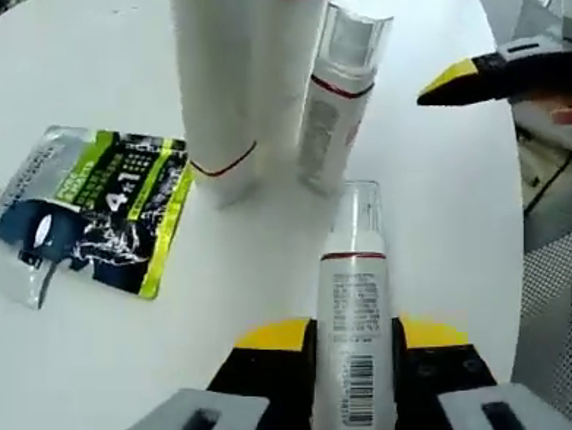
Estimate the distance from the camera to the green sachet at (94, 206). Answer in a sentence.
The green sachet at (94, 206) is at a depth of 17.8 centimetres.

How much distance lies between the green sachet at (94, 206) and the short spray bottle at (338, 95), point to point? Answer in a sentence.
The estimated distance from the short spray bottle at (338, 95) to the green sachet at (94, 206) is 16.8 centimetres.

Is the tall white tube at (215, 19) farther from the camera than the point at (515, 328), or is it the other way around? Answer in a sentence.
From the camera's viewpoint, the farther of the tall white tube at (215, 19) and the point at (515, 328) is the point at (515, 328).

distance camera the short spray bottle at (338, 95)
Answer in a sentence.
The camera sees the short spray bottle at (338, 95) at a depth of 14.2 centimetres.

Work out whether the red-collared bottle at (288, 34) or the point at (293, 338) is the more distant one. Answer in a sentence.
Out of the red-collared bottle at (288, 34) and the point at (293, 338), the one further from the camera is the red-collared bottle at (288, 34).

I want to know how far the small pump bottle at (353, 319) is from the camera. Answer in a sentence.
The z-distance from the camera to the small pump bottle at (353, 319) is 10.3 centimetres.

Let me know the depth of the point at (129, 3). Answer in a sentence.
In this image, the depth of the point at (129, 3) is roughly 41.0 centimetres.

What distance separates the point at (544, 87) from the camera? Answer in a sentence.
In camera coordinates, the point at (544, 87) has a depth of 14.7 centimetres.

